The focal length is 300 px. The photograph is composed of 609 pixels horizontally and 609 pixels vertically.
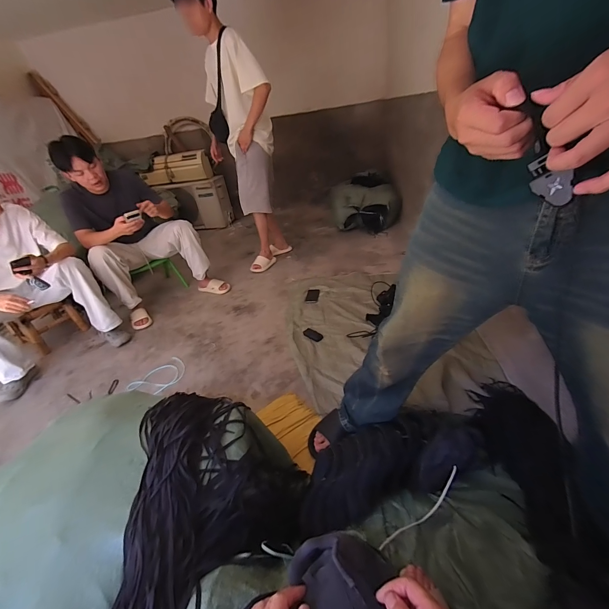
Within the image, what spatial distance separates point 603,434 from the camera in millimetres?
569

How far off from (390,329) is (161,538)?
64.3 centimetres

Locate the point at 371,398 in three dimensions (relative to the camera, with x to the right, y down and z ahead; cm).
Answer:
(22.0, 31.0, 98.7)

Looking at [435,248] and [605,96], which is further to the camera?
[435,248]

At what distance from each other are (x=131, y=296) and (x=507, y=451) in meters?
2.023

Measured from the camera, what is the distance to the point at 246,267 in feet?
8.528

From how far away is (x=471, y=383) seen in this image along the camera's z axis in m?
1.234

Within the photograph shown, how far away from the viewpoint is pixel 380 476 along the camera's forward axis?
0.894 metres

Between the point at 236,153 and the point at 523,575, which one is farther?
the point at 236,153

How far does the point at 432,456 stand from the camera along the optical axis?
90.6 cm

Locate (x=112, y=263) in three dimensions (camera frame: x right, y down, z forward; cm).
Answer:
(-110.9, -23.6, 173.5)

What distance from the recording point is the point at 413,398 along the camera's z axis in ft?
3.950

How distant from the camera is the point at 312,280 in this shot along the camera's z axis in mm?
2139

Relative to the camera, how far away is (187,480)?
658mm

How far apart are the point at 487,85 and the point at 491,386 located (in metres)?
1.236

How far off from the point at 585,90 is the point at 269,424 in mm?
1195

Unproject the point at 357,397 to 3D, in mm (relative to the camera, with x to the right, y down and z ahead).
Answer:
(181, 318, 1026)

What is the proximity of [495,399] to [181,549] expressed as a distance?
114.2 cm

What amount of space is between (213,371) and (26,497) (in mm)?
856

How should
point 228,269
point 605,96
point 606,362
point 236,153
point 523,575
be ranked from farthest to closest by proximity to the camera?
point 228,269 → point 236,153 → point 523,575 → point 606,362 → point 605,96

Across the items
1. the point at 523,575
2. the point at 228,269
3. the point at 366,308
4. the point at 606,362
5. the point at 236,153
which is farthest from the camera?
the point at 228,269

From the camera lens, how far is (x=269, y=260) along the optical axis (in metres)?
2.502

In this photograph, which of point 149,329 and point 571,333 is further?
point 149,329
